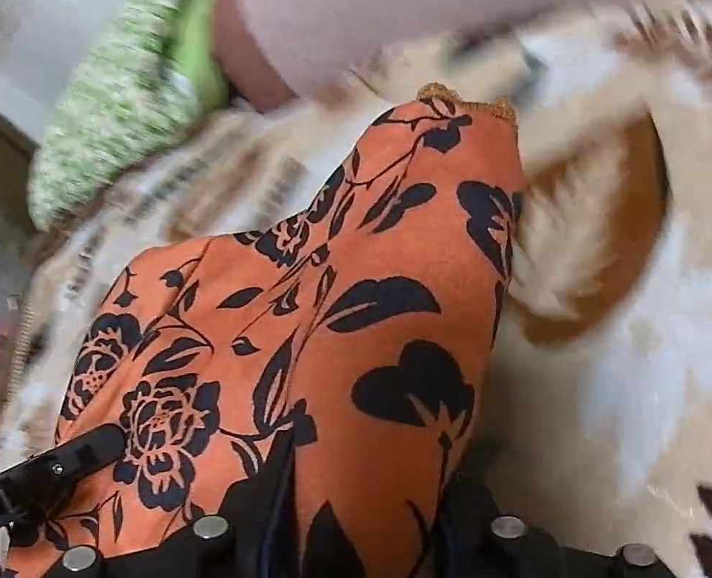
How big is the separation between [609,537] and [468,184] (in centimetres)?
13.7

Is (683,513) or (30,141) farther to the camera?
(30,141)

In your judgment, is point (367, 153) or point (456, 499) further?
point (367, 153)

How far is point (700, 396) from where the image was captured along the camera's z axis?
0.135 meters

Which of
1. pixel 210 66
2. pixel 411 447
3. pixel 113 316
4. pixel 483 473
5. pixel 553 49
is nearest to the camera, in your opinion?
pixel 411 447

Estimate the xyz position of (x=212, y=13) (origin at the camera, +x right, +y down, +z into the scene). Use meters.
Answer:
(-0.200, -0.395, 0.522)

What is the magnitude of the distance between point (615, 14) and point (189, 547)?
0.418 m

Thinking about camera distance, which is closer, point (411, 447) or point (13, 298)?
point (411, 447)

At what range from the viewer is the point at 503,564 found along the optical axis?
0.219ft

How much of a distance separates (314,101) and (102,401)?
14.85 inches

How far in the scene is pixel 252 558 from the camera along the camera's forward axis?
2.70 inches

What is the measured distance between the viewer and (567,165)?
0.229 metres

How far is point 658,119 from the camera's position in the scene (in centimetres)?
20.7

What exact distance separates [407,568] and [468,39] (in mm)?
419

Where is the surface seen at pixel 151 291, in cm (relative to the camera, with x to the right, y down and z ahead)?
(-11.7, 0.0, 23.7)

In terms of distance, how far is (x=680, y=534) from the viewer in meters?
0.112

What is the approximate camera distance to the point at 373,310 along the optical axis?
0.102 m

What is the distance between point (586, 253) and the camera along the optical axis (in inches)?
7.80

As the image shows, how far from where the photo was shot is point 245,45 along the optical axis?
1.618 ft

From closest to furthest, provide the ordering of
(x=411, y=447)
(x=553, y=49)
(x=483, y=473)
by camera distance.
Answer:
(x=411, y=447)
(x=483, y=473)
(x=553, y=49)

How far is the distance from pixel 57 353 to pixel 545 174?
61.0cm

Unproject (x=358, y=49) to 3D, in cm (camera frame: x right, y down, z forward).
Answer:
(0.3, -27.0, 45.1)

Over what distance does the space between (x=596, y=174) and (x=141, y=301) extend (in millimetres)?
266
